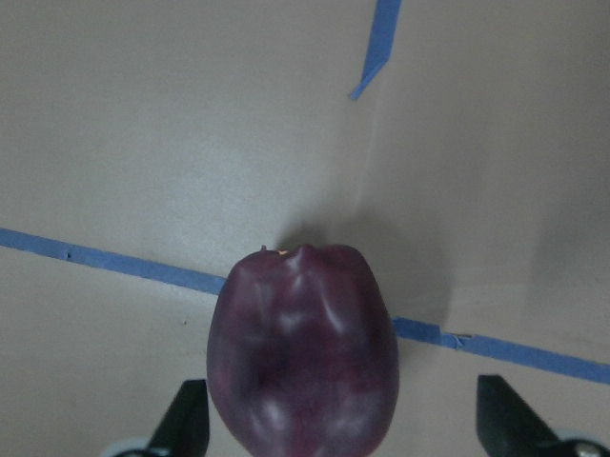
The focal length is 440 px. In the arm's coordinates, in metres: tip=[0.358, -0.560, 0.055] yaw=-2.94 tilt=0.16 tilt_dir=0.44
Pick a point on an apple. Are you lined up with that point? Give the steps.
Apple: at (302, 358)
Going straight down, the gripper lands at: (339, 387)
Gap right in the picture ≈ -0.013 m
Gap up in the picture ≈ 0.012 m
Picture right, in the arm's axes = (cos(yaw), sin(yaw)) = (cos(-2.94), sin(-2.94)) = (-0.980, -0.200)
Picture up, in the arm's axes = (-sin(yaw), cos(yaw)) = (0.200, -0.980)
Move = gap right × picture right + gap up × picture up = -0.013 × (-0.980, -0.200) + 0.012 × (0.200, -0.980) = (0.015, -0.009) m
Goal = tip + move = (0.358, -0.560) + (0.015, -0.009) = (0.373, -0.569) m
Distance to move = √(0.015² + (-0.009)²) = 0.017 m
Lined up (within 0.02 m)? 0.017 < 0.02, so yes
